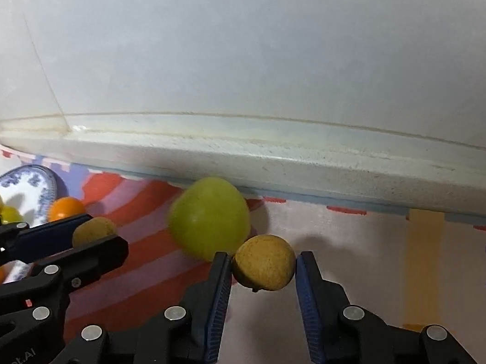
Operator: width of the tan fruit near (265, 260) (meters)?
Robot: about 0.026m
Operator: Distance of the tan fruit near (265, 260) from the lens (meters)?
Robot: about 0.114m
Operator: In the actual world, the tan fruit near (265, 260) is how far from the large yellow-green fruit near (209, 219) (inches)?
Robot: about 1.8in
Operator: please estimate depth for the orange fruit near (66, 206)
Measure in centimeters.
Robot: about 18.6cm
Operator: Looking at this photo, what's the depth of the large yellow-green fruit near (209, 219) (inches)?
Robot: about 5.8in
